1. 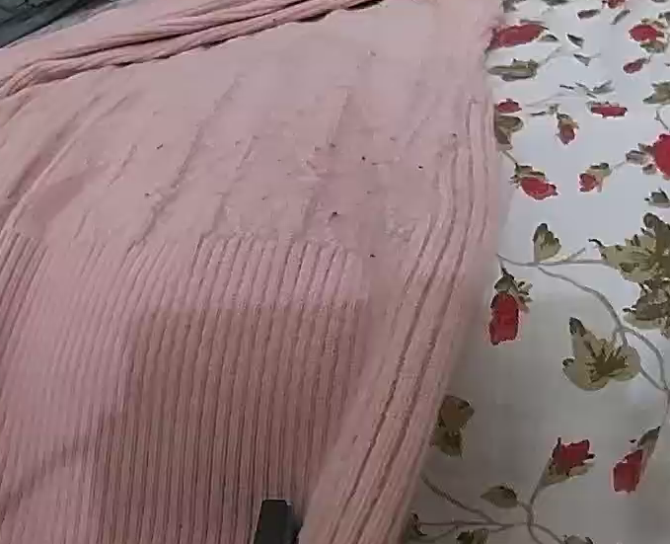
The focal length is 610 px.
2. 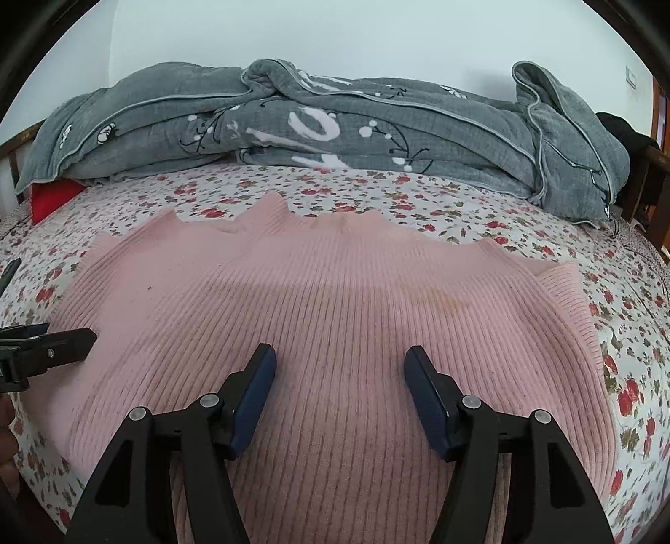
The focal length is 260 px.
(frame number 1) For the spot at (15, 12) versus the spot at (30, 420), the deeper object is the spot at (15, 12).
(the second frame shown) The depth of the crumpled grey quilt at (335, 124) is 40.8 centimeters.
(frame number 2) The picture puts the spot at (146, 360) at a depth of 9.2 centimeters.
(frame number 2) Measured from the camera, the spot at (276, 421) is 8.3 centimeters away.
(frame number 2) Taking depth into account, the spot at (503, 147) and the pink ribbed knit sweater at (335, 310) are 46.9 centimeters apart.
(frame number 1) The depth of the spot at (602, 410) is 10.6 centimeters.
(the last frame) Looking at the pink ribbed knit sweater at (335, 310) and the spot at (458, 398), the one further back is the pink ribbed knit sweater at (335, 310).
